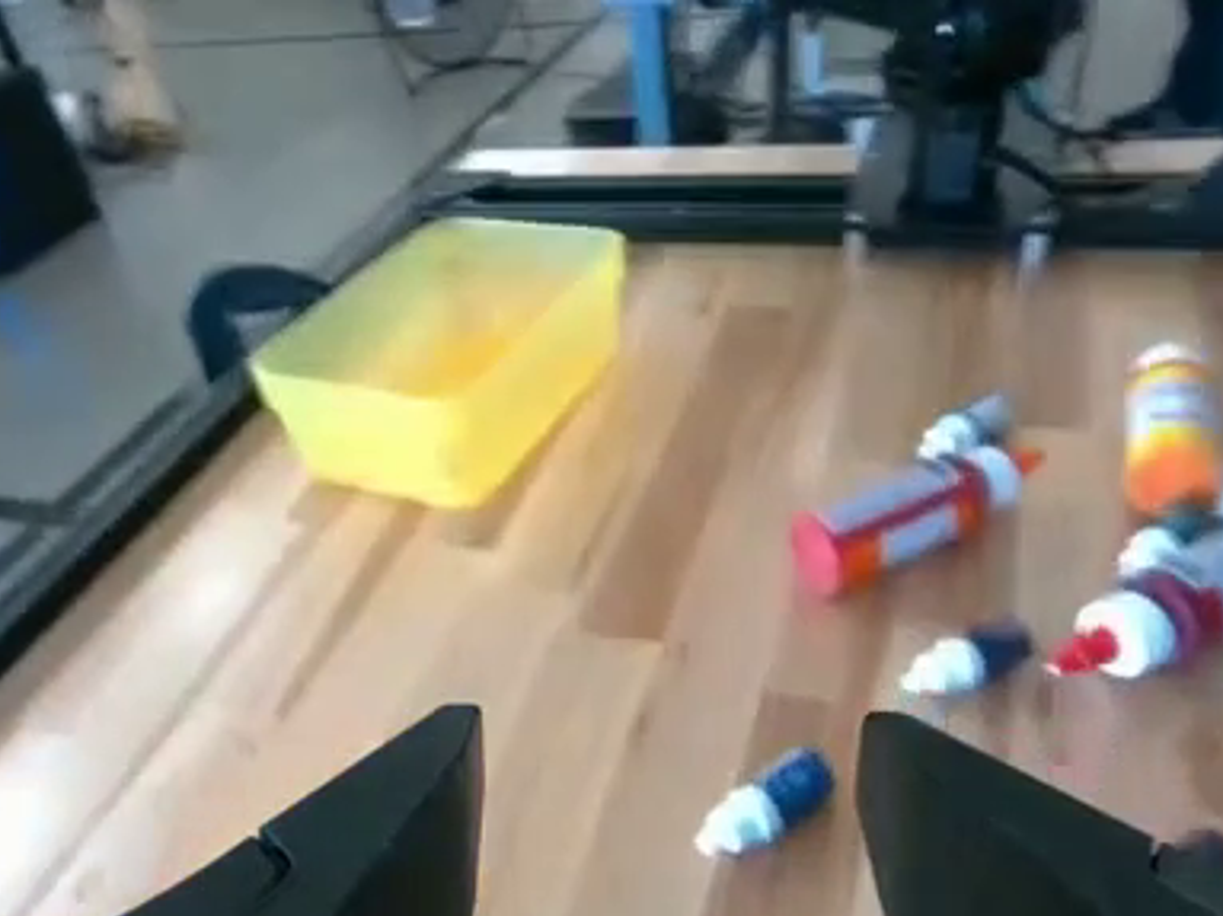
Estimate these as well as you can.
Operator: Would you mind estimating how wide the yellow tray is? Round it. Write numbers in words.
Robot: twenty-one centimetres
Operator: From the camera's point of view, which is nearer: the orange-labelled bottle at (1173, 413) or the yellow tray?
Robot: the orange-labelled bottle
